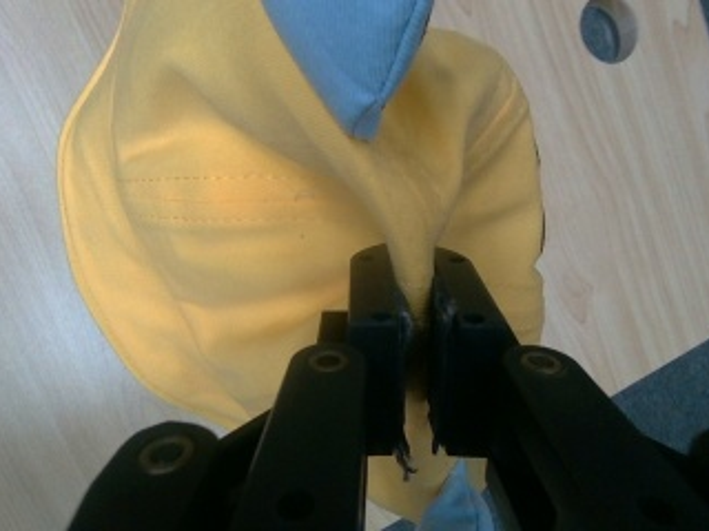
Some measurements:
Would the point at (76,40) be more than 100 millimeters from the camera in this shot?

Yes

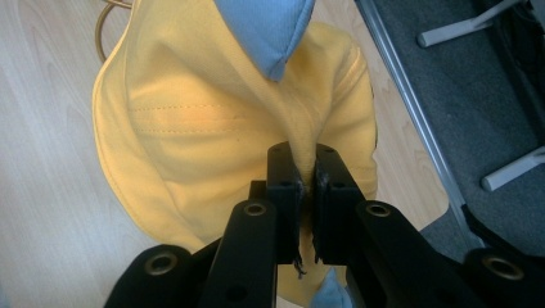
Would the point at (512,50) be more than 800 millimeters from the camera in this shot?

Yes

